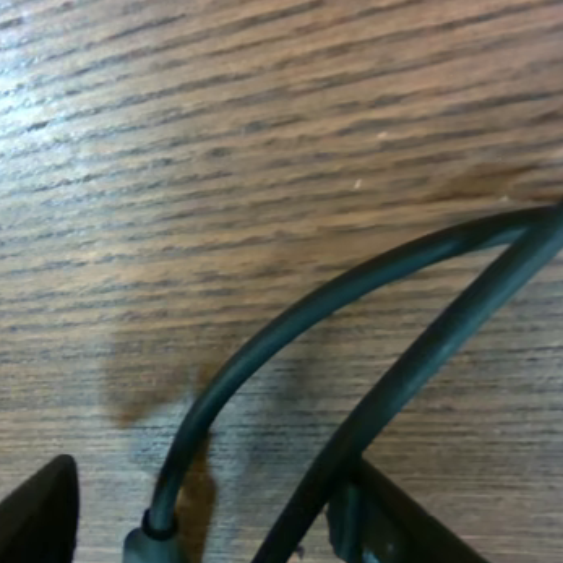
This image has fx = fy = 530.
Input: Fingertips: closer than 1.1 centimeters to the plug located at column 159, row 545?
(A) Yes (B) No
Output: B
